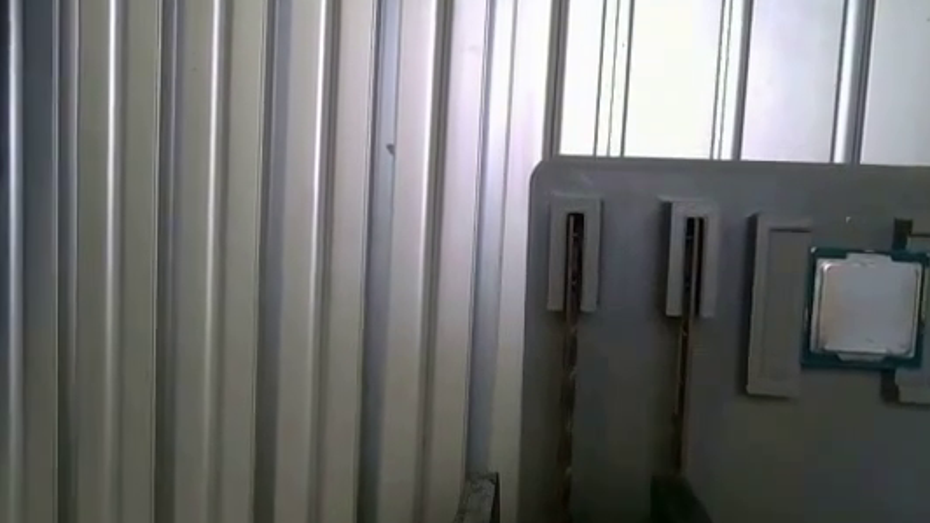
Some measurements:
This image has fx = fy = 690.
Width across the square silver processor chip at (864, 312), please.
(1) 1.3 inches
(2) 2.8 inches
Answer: 1
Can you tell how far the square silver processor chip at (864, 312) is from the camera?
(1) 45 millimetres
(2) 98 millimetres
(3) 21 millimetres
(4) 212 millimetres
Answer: 4
